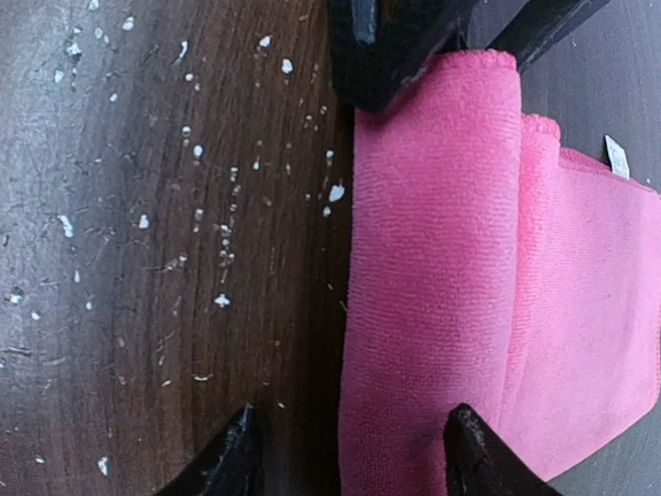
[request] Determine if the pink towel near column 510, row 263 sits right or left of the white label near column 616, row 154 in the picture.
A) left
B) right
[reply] A)
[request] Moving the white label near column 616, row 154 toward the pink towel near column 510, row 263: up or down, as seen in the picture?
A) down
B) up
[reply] A)
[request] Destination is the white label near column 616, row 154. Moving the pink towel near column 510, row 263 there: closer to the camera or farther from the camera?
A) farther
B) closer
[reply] A)
